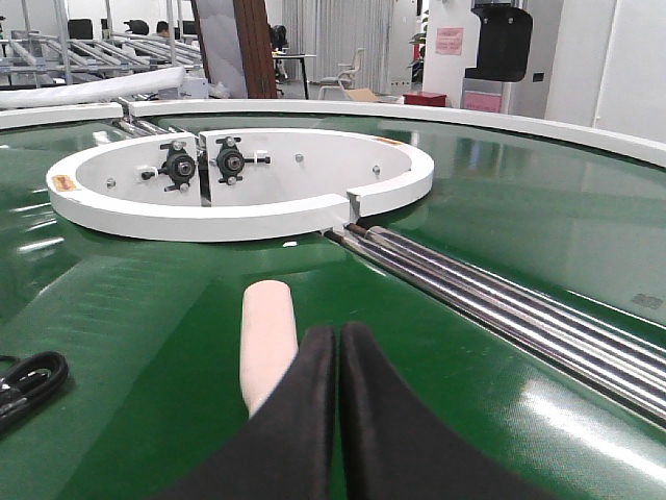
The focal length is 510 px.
Q: distance from camera to the point at <456, 381>? Write numbers in words.
A: Forty centimetres.
Q: Could you estimate how much farther the point at <88, 339> is from the camera than the point at <284, 454>? Write numbers in words.
A: Thirty-eight centimetres.
Q: Estimate how far from the lens the point at <544, 242> is. Write numbers in words.
A: Sixty-eight centimetres.
Q: Estimate the camera's range to the point at <506, 344>. Write numbers in words.
A: Forty-five centimetres.
